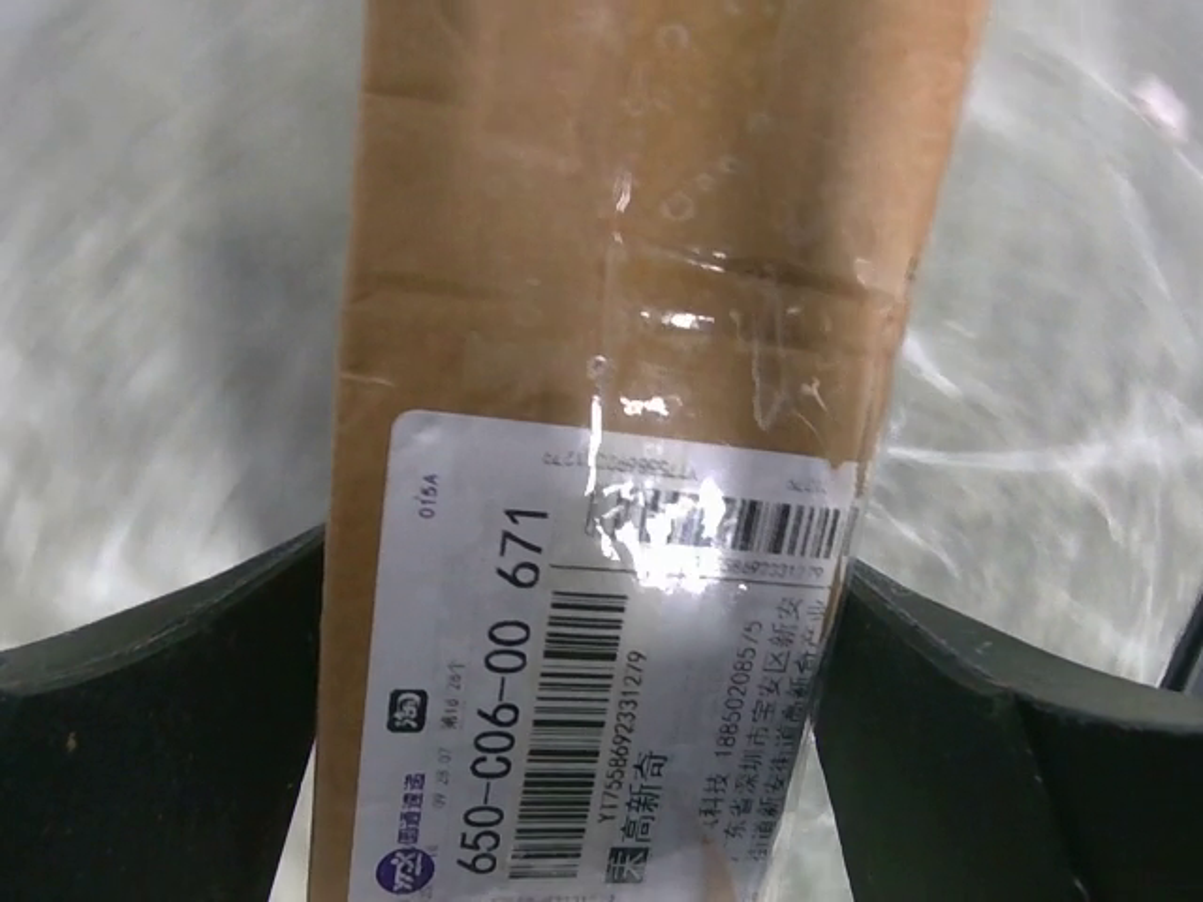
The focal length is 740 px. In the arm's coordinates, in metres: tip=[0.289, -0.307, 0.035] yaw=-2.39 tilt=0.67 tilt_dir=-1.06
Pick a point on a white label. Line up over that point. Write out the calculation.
White label: pixel (604, 602)
Going straight down, the gripper lands at: (569, 543)
Error right in the image ≈ -0.002 m
Error up in the image ≈ 0.010 m, ignoring height (the point only appears below the landing spot because of the viewpoint)
Image right, in the arm's axes = (cos(yaw), sin(yaw)) = (cos(-2.39), sin(-2.39)) = (-0.731, -0.683)
Image up, in the arm's axes = (-sin(yaw), cos(yaw)) = (0.683, -0.731)
Move = error right × image right + error up × image up = -0.002 × (-0.731, -0.683) + 0.010 × (0.683, -0.731) = (0.008, -0.006) m
Target = tip + move = (0.289, -0.307) + (0.008, -0.006) = (0.297, -0.313) m
Distance to move = √(0.008² + (-0.006)²) = 0.010 m
Lined up already (within 0.02 m)? 0.010 < 0.02, so yes
